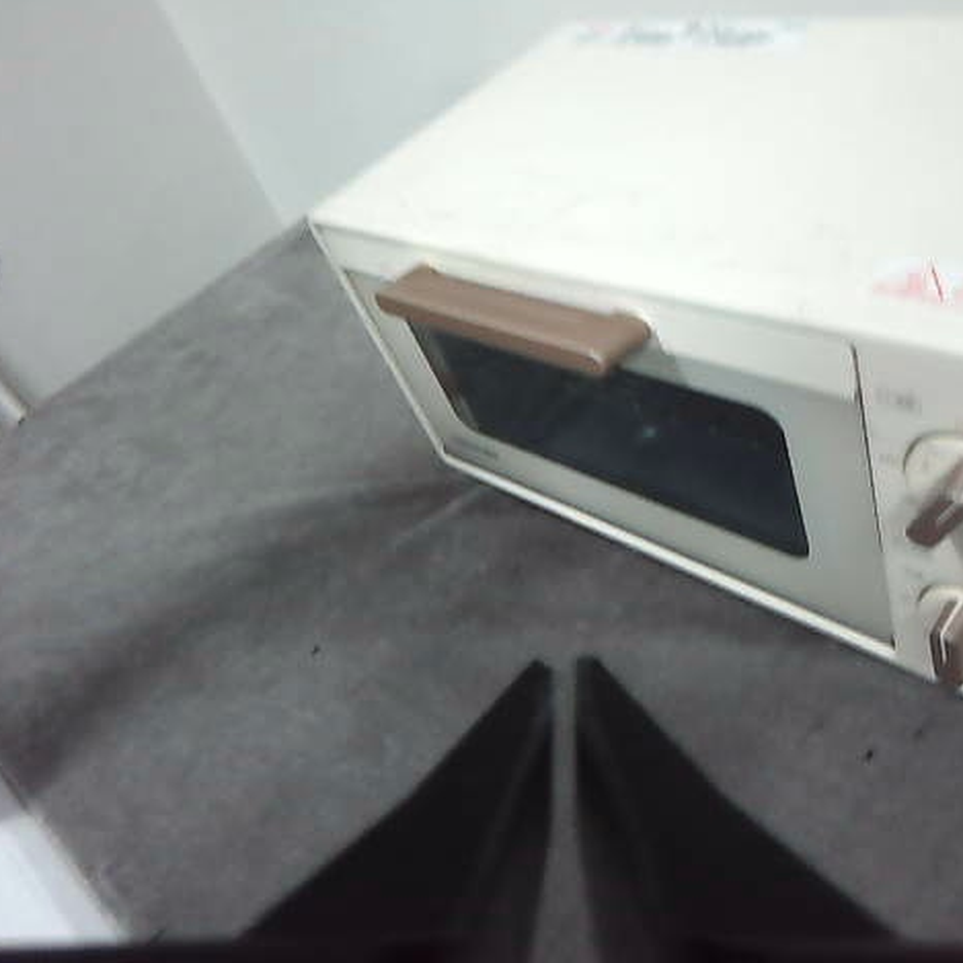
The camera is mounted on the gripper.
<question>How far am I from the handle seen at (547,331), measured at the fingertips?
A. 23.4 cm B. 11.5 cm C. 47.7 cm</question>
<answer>A</answer>
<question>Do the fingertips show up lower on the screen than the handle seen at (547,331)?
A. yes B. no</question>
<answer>A</answer>
